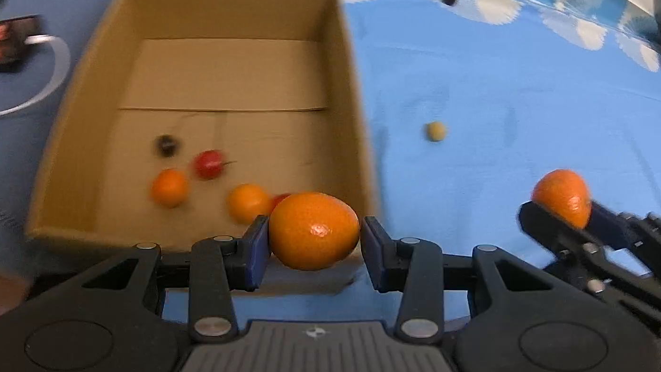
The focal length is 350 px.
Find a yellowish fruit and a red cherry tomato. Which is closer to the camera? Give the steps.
Yellowish fruit: at (434, 130), depth ≈ 44.5 cm
Red cherry tomato: at (209, 163), depth ≈ 34.6 cm
Depths: 34.6 < 44.5
Answer: red cherry tomato
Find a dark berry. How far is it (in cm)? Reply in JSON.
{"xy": [166, 146], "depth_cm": 35.9}
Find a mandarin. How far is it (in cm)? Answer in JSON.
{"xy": [315, 231], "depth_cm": 12.2}
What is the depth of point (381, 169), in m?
0.418
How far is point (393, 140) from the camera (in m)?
0.445
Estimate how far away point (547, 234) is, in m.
0.151
